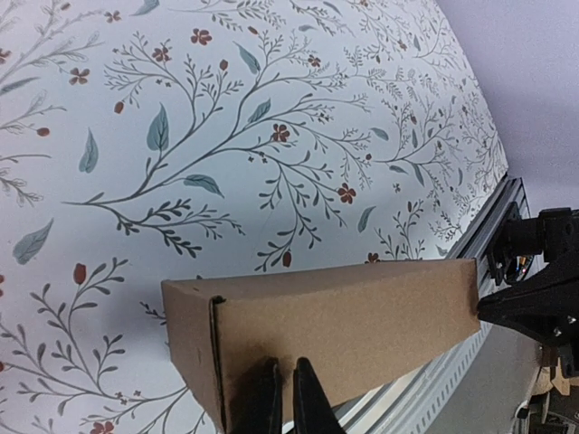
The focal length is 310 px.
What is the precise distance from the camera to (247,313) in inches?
3.67

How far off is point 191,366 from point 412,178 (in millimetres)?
274

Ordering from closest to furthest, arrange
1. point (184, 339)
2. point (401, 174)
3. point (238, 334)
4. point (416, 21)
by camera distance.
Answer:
point (238, 334) → point (184, 339) → point (401, 174) → point (416, 21)

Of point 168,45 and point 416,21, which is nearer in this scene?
point 168,45

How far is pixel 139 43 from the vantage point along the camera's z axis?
0.173m

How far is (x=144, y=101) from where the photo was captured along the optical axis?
17.2cm

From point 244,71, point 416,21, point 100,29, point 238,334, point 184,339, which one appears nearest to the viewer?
point 238,334

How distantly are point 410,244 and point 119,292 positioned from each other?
25.4 cm

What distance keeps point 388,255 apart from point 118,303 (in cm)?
22.0

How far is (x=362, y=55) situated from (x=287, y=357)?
30.3 centimetres

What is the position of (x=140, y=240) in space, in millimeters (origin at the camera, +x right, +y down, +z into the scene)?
(-83, 16, 162)

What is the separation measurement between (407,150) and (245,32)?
7.90 inches

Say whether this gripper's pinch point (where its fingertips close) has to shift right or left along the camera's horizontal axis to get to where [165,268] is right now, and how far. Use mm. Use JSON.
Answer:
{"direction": "left", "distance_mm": 70}

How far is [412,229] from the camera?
11.47 inches

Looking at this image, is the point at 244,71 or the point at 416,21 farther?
the point at 416,21

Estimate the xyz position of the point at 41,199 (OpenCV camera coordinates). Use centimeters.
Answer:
(-13.5, -0.7, 13.3)

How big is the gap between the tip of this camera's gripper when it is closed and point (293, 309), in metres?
0.022

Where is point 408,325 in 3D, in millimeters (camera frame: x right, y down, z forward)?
(58, 54, 131)

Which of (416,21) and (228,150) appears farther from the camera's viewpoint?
(416,21)

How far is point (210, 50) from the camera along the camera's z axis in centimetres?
20.1

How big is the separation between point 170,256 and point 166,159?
0.058 metres

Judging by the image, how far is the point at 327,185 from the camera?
23.9 cm

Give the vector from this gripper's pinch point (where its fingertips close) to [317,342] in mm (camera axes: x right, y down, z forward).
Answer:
(11, -6, 11)

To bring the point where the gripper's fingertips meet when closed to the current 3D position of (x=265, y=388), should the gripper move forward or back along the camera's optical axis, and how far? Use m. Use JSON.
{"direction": "back", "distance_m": 0.019}

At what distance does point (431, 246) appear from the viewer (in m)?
0.307

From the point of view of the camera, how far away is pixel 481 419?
356 mm

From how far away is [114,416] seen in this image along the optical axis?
133 mm
